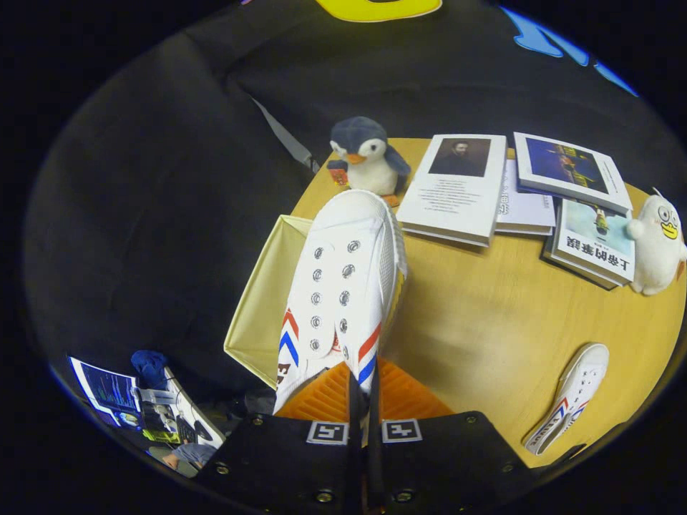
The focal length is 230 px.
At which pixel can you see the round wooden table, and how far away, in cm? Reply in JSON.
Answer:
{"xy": [508, 322], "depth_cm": 29.5}

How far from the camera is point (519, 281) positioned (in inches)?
12.22

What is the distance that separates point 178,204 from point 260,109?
1.799 ft

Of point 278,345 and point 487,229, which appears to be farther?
point 278,345

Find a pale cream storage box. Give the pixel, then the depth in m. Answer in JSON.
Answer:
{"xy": [257, 307], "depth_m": 0.374}

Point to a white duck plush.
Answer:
(658, 243)

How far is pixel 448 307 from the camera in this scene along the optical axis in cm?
35.6

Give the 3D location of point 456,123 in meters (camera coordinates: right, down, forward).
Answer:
(0.299, -0.432, 0.491)

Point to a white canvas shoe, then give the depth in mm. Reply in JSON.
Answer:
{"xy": [343, 286], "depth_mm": 141}

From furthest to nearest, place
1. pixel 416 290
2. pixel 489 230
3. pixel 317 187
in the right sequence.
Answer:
pixel 317 187
pixel 416 290
pixel 489 230

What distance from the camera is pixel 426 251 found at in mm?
419

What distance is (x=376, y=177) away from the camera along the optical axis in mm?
436

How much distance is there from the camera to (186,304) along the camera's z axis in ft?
2.72

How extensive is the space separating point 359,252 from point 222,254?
937 mm

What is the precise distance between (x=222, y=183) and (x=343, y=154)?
65.5cm

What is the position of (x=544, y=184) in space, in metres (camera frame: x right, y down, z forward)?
(0.322, -0.144, 0.259)

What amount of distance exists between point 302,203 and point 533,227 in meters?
0.59

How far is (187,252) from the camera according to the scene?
2.597 feet

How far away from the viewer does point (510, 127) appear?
1.297 ft

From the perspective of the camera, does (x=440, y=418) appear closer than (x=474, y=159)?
Yes

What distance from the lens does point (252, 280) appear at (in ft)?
1.21

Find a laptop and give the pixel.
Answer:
[110,390]

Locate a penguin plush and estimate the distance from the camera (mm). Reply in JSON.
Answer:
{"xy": [365, 157], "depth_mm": 377}
